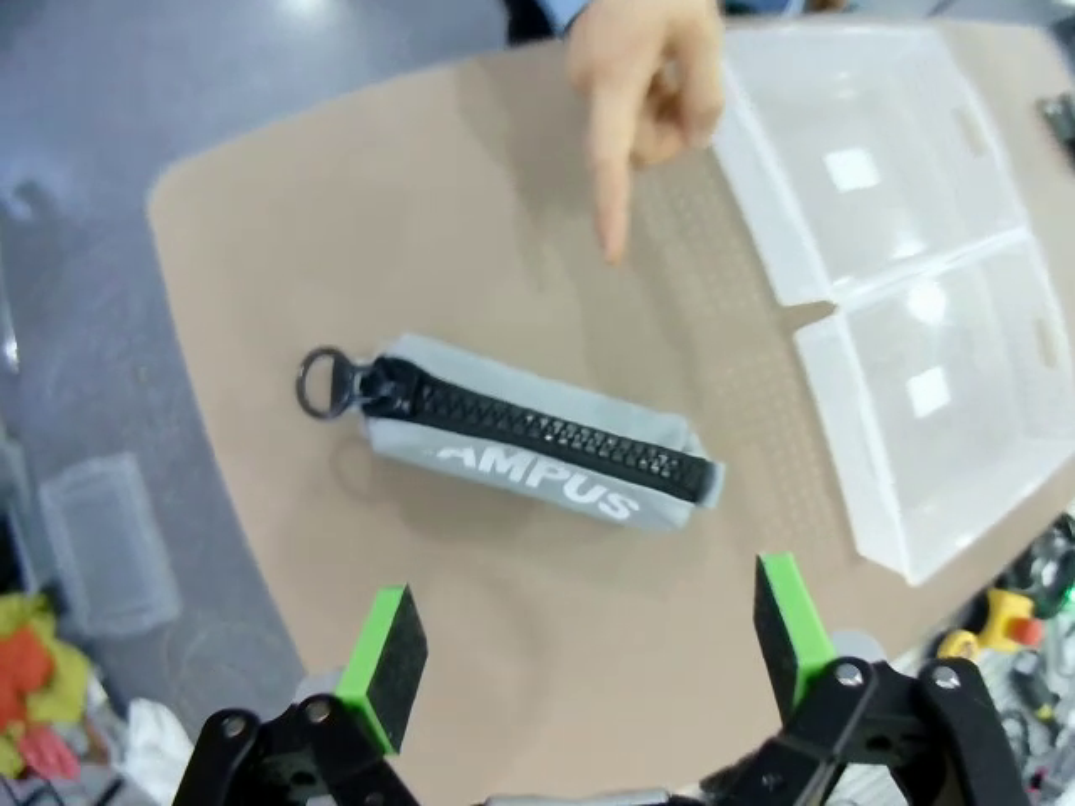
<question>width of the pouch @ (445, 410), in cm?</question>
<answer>7.5 cm</answer>
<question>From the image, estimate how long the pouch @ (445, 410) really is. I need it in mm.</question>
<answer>278 mm</answer>
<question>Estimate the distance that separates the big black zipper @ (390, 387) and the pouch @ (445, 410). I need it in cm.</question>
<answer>3.2 cm</answer>
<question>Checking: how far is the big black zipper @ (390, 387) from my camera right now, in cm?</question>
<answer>30.9 cm</answer>
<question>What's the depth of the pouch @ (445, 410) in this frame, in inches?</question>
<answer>12.1 in</answer>
